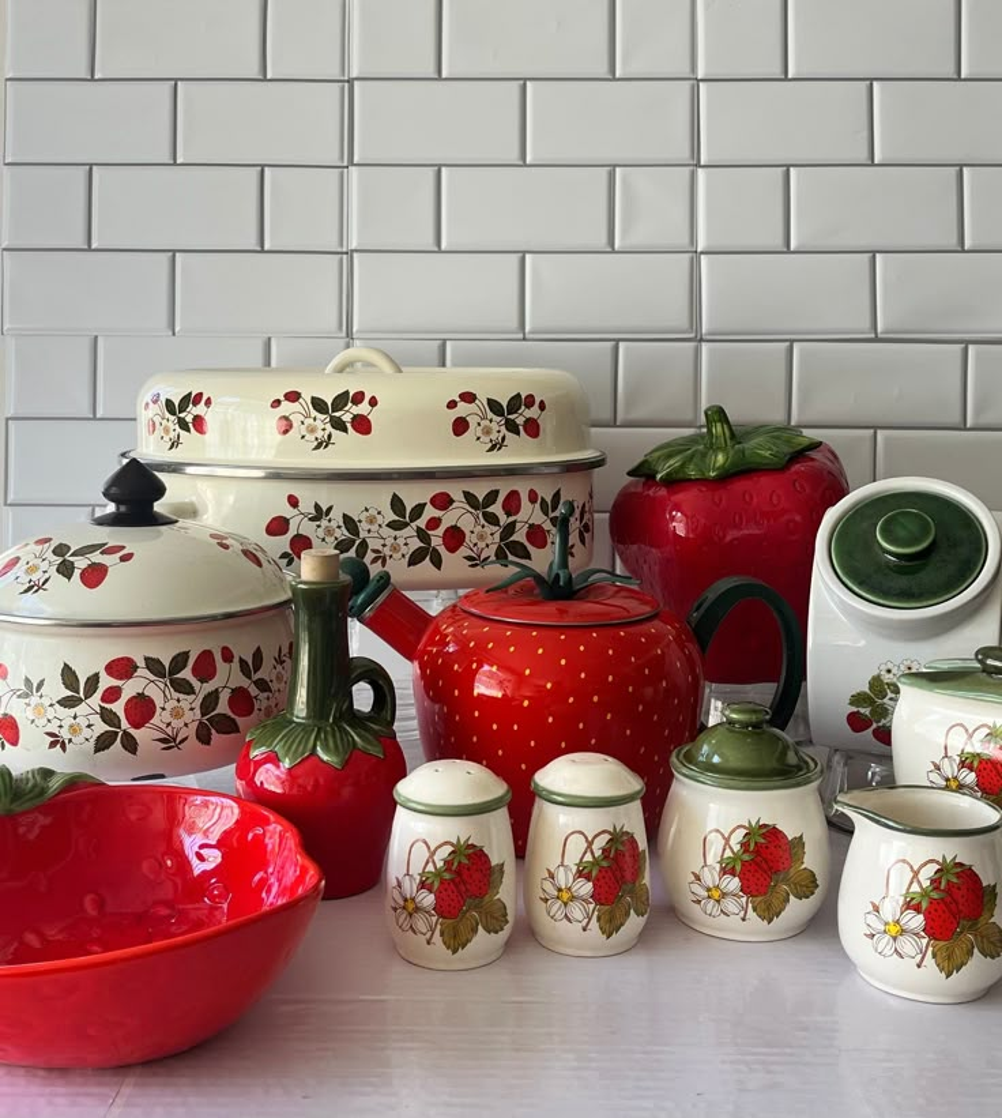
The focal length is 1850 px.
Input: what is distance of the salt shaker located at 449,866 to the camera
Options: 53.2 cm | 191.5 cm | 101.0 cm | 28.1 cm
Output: 101.0 cm
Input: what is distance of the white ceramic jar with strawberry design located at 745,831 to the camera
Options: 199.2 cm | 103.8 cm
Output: 103.8 cm
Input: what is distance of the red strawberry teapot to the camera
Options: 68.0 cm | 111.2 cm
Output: 111.2 cm
